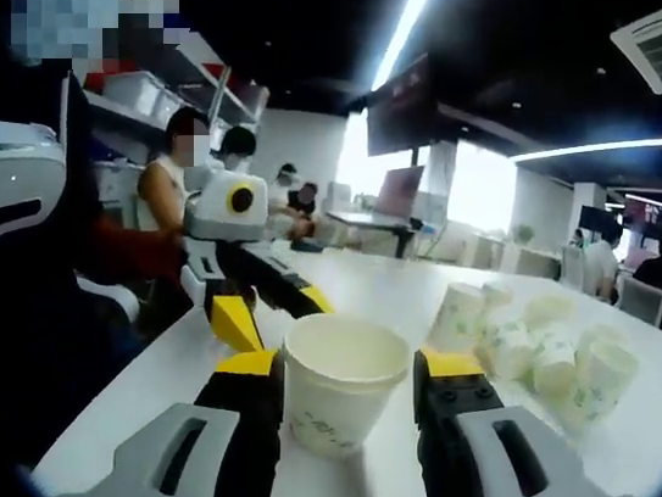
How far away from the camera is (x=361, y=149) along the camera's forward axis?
14.152 feet

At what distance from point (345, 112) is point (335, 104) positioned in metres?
0.29

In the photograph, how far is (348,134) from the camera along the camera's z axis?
431.4cm

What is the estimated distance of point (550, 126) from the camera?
101.43 inches

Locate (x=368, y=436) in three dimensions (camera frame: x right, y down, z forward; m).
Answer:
(0.026, 0.144, 0.156)

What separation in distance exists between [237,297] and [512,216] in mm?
5583

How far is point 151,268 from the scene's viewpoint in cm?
27.8

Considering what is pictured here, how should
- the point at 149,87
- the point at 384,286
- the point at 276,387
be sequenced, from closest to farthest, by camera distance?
1. the point at 276,387
2. the point at 384,286
3. the point at 149,87

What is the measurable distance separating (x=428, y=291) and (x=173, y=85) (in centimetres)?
262.0

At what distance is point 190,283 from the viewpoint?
0.545 ft

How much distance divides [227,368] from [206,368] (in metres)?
0.15

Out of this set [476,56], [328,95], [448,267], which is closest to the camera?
[448,267]

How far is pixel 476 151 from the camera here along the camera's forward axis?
4210mm

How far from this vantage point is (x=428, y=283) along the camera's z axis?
0.61 meters

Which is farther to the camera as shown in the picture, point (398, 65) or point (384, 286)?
point (398, 65)

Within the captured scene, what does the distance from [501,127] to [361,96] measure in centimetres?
249.7

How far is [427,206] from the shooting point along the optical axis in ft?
14.35

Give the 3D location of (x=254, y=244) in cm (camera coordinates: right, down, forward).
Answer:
(-7.5, -0.4, 24.4)

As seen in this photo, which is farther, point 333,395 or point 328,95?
point 328,95

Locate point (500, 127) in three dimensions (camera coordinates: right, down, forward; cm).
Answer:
(288.9, -206.3, 336.7)

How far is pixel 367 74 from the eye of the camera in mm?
2966

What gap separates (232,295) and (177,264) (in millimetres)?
122

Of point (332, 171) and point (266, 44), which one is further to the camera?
point (332, 171)
